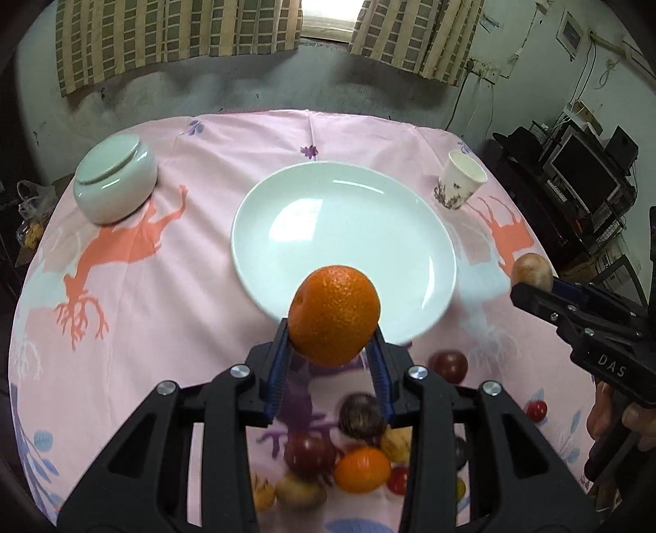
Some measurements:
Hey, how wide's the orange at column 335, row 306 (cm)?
About 3.6 centimeters

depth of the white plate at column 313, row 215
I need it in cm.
About 31.0 centimeters

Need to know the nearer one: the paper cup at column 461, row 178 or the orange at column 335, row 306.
The orange

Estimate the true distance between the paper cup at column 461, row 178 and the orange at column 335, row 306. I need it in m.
About 0.318 meters

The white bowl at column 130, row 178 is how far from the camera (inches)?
About 9.3 inches

